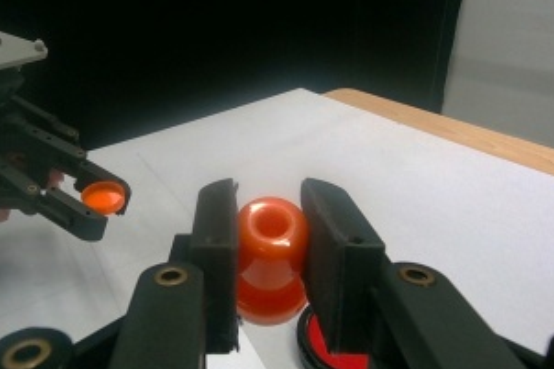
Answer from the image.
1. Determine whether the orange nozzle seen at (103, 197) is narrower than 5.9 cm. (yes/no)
yes
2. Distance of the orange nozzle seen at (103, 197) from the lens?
I'd estimate 25 cm.
